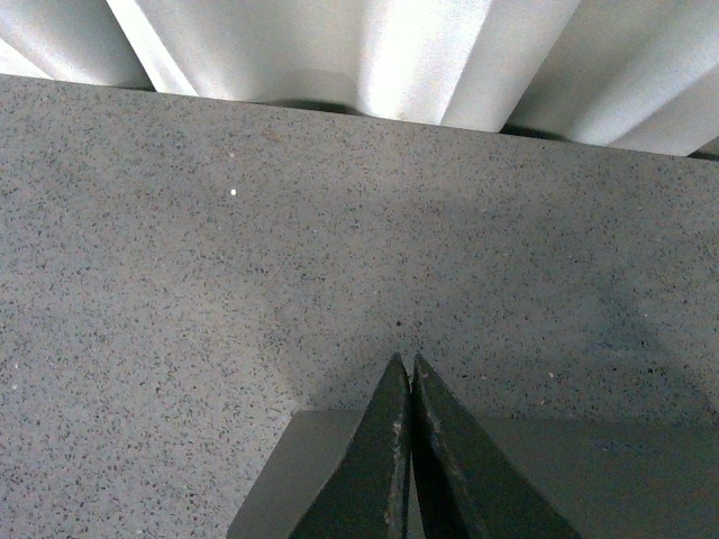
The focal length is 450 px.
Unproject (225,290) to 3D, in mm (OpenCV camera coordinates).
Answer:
(-94, 10, 316)

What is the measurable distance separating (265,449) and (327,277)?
0.12 meters

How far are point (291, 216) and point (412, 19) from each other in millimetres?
153

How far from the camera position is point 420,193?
0.35m

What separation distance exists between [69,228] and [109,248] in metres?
0.03

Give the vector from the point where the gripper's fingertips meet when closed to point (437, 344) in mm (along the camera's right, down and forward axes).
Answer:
(47, 27, 215)

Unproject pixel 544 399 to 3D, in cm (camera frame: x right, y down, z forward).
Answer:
(13.0, 8.6, 31.2)

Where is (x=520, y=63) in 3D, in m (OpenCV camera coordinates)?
(0.102, -0.134, 0.280)

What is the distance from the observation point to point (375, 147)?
35.4 centimetres

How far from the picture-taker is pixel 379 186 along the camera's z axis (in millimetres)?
346

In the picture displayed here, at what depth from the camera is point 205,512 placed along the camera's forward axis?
278 mm

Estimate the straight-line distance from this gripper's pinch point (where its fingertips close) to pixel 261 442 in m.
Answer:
0.22

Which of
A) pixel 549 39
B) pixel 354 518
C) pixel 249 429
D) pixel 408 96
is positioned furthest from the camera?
pixel 408 96

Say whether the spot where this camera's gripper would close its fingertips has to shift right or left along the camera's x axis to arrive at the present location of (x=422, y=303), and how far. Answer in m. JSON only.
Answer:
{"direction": "right", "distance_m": 0.038}

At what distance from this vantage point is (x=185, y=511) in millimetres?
277

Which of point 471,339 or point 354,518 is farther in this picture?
point 471,339

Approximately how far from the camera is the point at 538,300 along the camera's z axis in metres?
0.33

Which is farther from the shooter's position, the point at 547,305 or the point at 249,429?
the point at 547,305

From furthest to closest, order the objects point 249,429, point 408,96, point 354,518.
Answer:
point 408,96
point 249,429
point 354,518

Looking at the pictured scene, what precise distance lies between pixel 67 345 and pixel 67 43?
21.0 cm

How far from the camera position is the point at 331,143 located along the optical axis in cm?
35.3

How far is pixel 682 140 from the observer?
1.126ft

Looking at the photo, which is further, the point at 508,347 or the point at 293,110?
the point at 293,110

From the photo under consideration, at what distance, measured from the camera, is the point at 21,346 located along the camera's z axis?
296mm

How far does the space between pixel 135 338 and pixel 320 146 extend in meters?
0.20

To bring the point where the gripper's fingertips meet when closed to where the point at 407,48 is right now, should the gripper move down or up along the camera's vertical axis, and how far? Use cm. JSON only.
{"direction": "up", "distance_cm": 16.4}

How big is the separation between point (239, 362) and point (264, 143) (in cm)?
16.8
